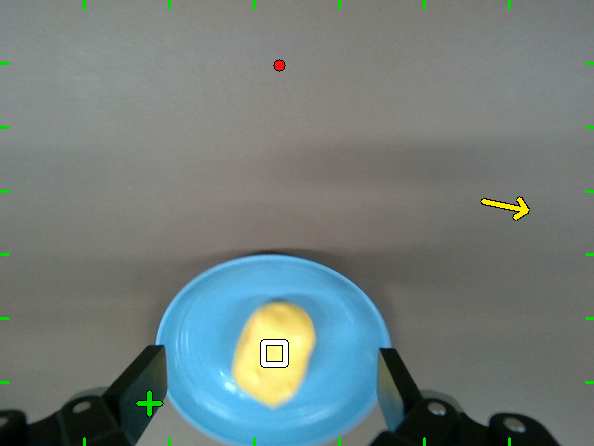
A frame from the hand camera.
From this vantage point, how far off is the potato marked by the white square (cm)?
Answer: 26.4 centimeters
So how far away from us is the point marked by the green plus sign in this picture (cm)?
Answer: 13.3 centimeters
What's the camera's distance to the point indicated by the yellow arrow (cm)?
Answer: 27.9 centimeters
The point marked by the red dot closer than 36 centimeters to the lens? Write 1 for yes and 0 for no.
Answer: 1
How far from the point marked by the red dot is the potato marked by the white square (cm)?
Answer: 20.5 centimeters
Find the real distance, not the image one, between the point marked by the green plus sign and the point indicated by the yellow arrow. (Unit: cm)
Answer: 28.6 centimeters
